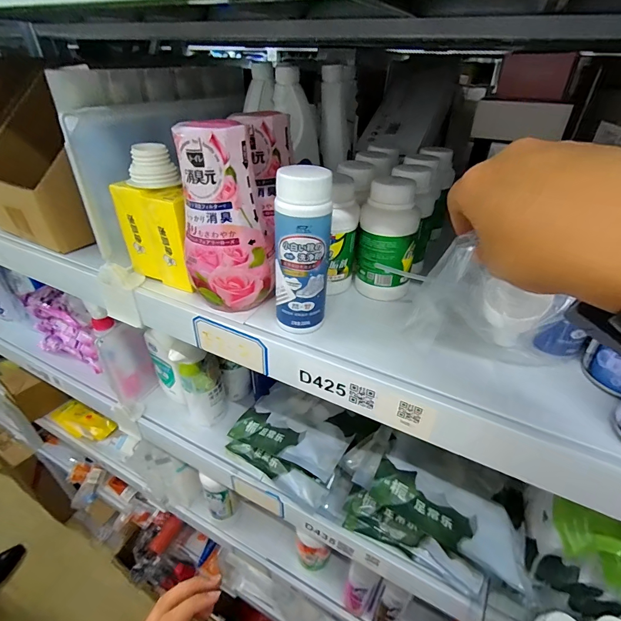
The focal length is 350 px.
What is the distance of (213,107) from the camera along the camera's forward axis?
19.98 inches

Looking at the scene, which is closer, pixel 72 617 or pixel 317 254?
pixel 317 254

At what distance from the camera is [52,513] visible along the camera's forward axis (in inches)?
57.33

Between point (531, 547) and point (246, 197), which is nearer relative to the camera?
point (246, 197)

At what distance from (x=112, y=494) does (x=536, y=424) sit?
124.9 centimetres

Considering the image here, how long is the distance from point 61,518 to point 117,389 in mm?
1336

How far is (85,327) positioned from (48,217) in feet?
0.84

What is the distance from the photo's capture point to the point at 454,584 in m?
0.42

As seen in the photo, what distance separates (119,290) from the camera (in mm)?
403

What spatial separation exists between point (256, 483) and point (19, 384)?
0.76 meters

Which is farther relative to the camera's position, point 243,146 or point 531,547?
point 531,547

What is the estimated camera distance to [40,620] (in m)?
1.28

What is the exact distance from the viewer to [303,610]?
0.82 meters

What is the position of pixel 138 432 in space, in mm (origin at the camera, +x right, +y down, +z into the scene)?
(-312, 221, 641)

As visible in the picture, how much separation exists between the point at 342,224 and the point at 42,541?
185.7 cm

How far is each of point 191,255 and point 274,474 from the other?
34.5 centimetres

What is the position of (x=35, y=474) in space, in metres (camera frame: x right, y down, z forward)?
(-1.034, 0.618, 1.328)

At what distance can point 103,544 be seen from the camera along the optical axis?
56.36 inches

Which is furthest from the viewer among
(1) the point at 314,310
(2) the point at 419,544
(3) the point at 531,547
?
(2) the point at 419,544

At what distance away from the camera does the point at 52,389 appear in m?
0.93

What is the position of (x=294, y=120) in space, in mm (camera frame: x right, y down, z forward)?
(-20, -242, 452)

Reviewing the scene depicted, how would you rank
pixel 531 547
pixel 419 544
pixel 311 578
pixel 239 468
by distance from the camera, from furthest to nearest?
pixel 311 578 > pixel 239 468 > pixel 419 544 > pixel 531 547

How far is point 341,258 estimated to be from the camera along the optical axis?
38.0 centimetres
